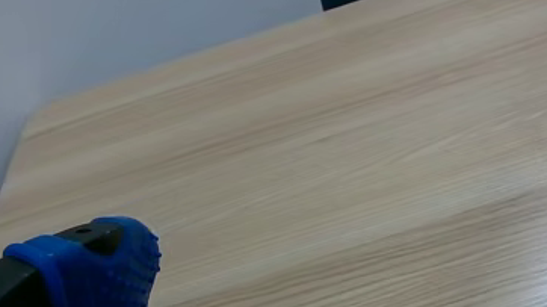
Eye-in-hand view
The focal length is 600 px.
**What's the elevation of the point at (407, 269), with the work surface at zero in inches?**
0.0 in.

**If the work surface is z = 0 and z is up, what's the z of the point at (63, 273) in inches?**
9.7 in.

